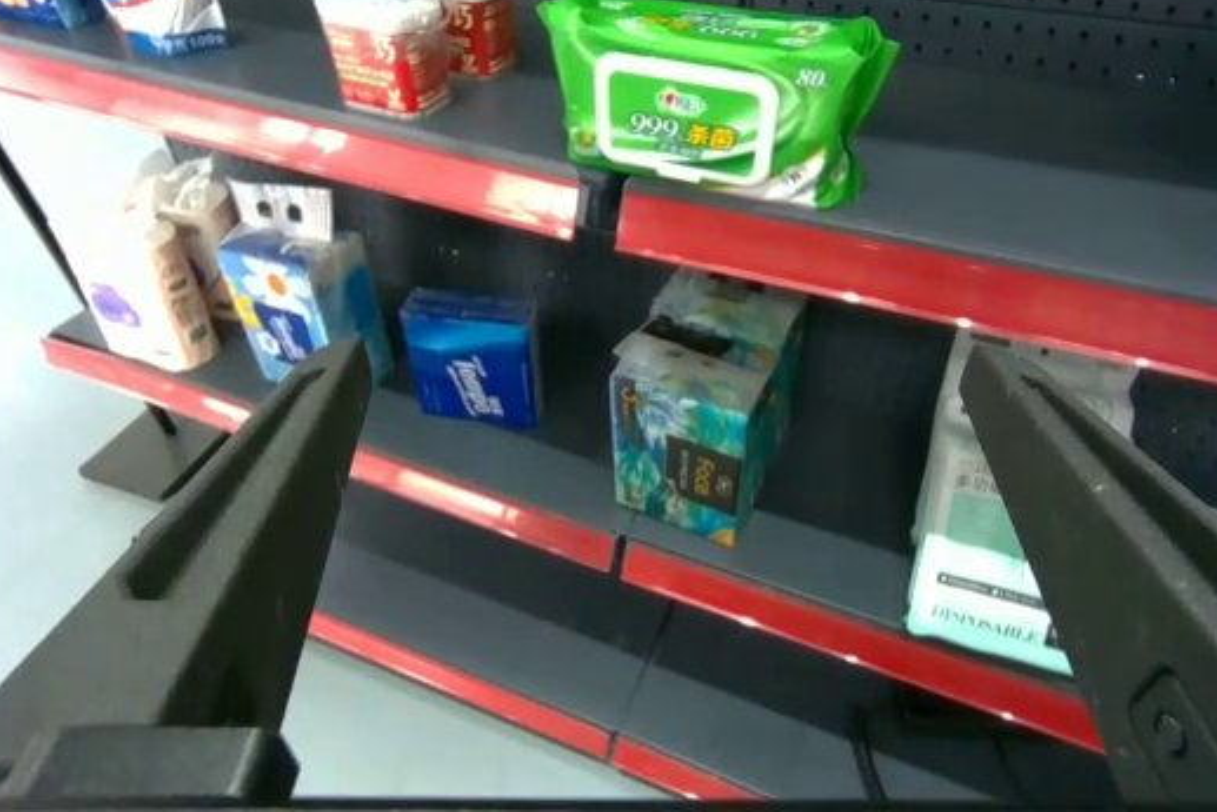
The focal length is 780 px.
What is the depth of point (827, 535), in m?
0.78
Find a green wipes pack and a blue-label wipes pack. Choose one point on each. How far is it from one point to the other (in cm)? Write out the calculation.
Green wipes pack: pixel (721, 95), depth ≈ 45.1 cm
Blue-label wipes pack: pixel (161, 24), depth ≈ 66.4 cm
Difference across the image ≈ 47.3 cm
Depth difference = 66.4 - 45.1 = 21.3 cm
Distance = √(difference across the image² + depth difference²) = √(47.3² + 21.3²) = 51.9 cm
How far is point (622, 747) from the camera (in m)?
0.98
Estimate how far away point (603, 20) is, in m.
0.47
